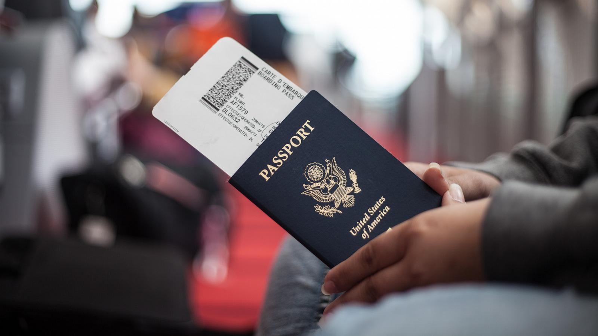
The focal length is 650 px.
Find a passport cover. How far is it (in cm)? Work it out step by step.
Pixel: (329, 182)
Endpoints: (254, 152), (439, 205)
Size in the image = √((439 - 254)² + (205 - 152)²) = 192 px
Actual size ≈ 14.0 cm
Depth = focal length × actual size / size in the image = 650 × 14.0 / 192 = 47.4 cm
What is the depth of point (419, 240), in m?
0.383
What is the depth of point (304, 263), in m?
0.551
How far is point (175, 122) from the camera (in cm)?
49.6
